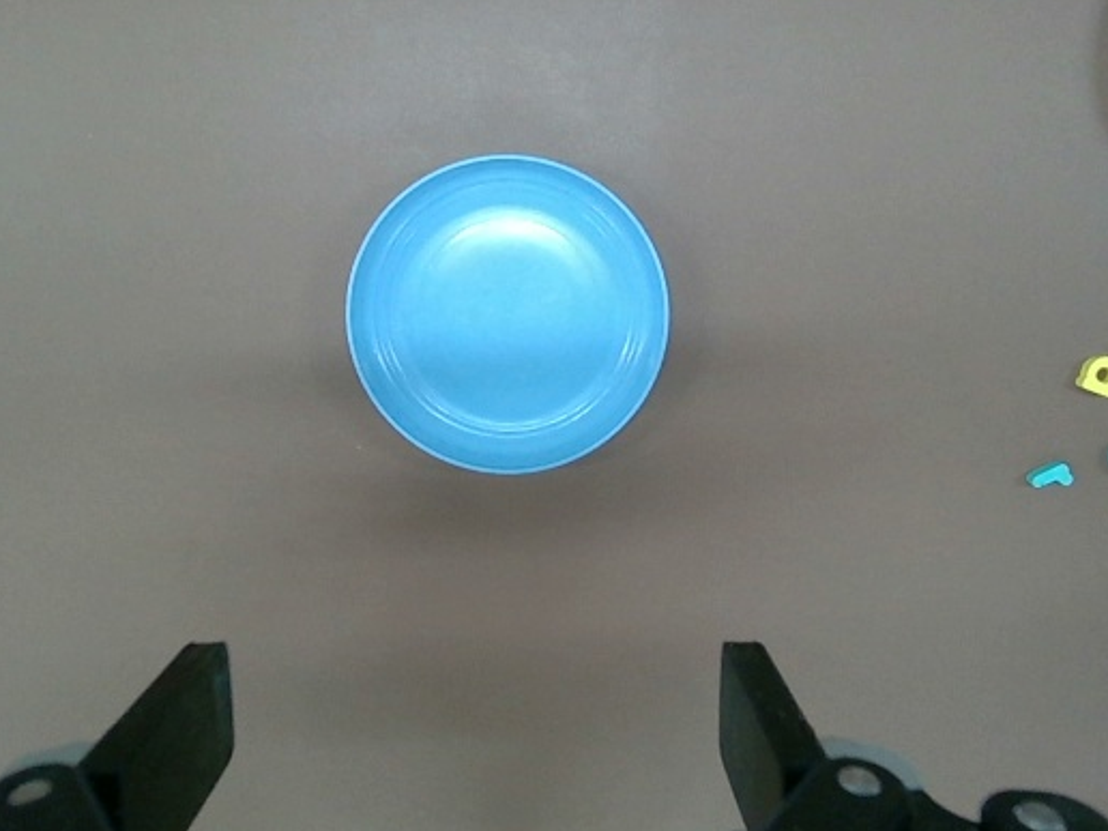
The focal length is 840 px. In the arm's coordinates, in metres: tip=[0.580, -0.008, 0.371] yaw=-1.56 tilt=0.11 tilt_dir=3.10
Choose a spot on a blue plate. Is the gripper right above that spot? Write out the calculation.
Blue plate: at (507, 293)
Going straight down, the gripper lands at: (517, 327)
Error right in the picture ≈ -0.007 m
Error up in the picture ≈ 0.023 m
Picture right, in the arm's axes = (cos(yaw), sin(yaw)) = (cos(-1.56), sin(-1.56)) = (0.011, -1.000)
Picture up, in the arm's axes = (-sin(yaw), cos(yaw)) = (1.000, 0.011)
Move = error right · picture right + error up · picture up = -0.007 · (0.011, -1.000) + 0.023 · (1.000, 0.011) = (0.023, 0.007) m
Target = tip + move = (0.580, -0.008) + (0.023, 0.007) = (0.603, -0.001) m
Length of the move = √(0.023² + 0.007²) = 0.024 m
Lined up (within 0.02 m)? 0.024 ≥ 0.02, so no
